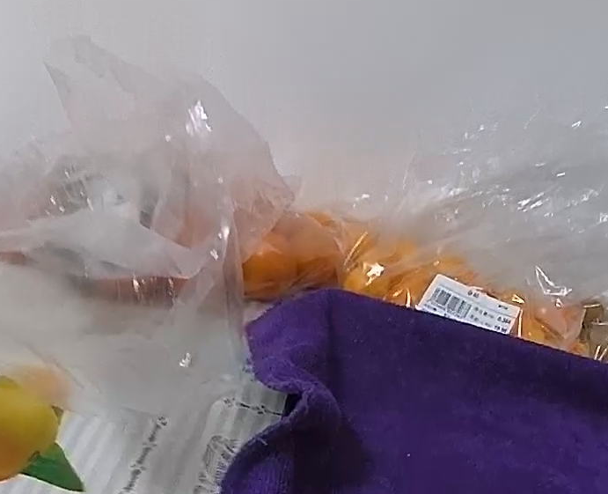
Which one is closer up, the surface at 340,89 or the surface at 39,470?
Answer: surface at 39,470
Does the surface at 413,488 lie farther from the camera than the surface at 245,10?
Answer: No
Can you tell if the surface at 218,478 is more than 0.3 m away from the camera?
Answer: No
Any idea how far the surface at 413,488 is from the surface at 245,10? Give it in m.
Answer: 0.349
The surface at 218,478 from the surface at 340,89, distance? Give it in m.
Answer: 0.290
